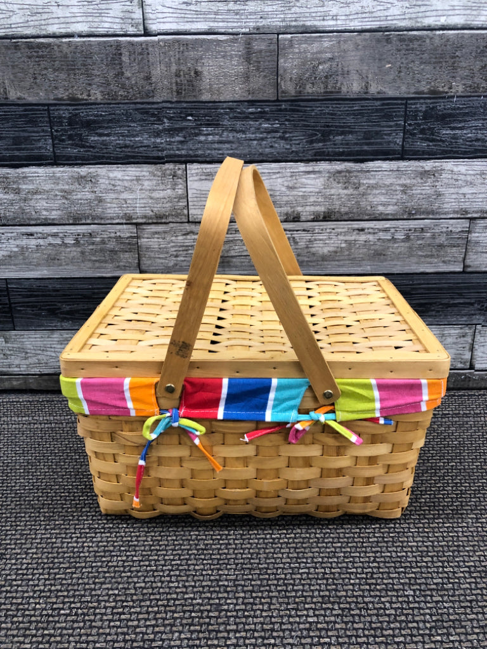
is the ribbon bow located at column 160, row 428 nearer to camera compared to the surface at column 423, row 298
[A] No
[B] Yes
[B] Yes
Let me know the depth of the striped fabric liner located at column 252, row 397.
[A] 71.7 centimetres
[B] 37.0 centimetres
[A] 71.7 centimetres
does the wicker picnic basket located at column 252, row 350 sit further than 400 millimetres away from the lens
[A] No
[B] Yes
[B] Yes
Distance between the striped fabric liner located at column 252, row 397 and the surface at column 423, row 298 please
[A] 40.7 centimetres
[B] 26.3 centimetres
[A] 40.7 centimetres
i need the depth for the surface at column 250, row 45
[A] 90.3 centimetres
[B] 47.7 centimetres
[A] 90.3 centimetres
